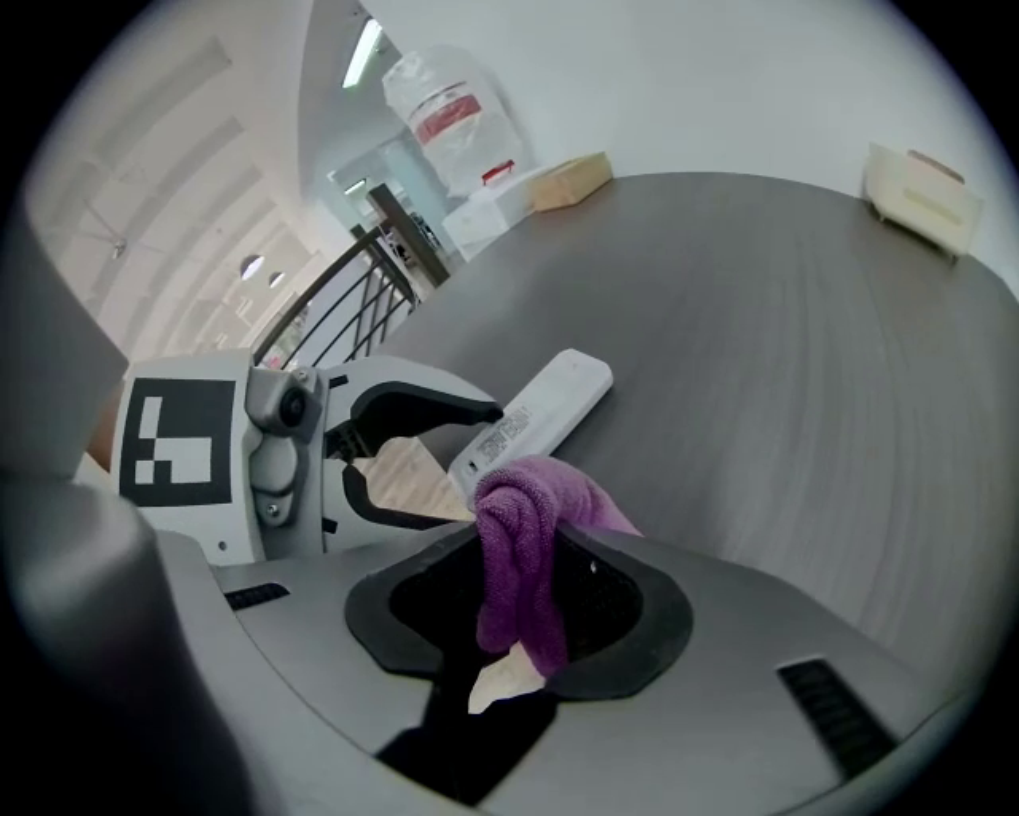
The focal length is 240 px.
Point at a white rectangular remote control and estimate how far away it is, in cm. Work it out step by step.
Location: (561, 396)
Edges: (462, 497), (597, 359)
Span in the image = sqrt((597 - 462)^2 + (497 - 359)^2) = 193 px
Physical span: about 12.8 cm
Distance from the camera = focal length * physical span / span in the image = 240 * 12.8 / 193 = 15.9 cm
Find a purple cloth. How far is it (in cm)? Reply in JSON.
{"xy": [521, 499], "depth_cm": 9.6}
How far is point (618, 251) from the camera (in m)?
0.260
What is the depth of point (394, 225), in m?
1.453
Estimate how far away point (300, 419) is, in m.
0.091
